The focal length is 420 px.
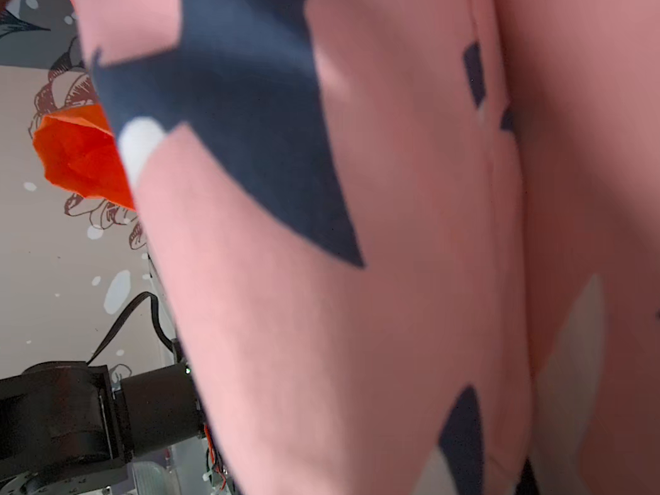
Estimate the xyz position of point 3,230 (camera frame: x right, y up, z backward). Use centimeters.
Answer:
(-37.8, 1.7, -56.8)

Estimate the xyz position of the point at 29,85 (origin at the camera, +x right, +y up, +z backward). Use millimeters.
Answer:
(-322, 164, -528)

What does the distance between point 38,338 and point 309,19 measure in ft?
2.33

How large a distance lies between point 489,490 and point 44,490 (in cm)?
35.5

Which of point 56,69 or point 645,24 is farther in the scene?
point 56,69

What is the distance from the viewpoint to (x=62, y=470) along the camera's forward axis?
0.33 meters

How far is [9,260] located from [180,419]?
360mm

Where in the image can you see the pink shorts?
(638, 216)

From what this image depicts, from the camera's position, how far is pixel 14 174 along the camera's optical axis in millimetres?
552

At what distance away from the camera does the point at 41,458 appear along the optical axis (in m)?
0.32

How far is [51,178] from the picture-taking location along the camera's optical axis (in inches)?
13.72

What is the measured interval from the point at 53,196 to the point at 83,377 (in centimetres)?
29.8

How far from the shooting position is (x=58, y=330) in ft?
2.10

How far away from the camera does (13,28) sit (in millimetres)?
506

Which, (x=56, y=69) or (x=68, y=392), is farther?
(x=56, y=69)

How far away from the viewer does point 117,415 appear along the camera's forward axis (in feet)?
1.17

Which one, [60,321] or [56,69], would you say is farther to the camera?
[60,321]

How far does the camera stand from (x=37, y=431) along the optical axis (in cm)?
32.5
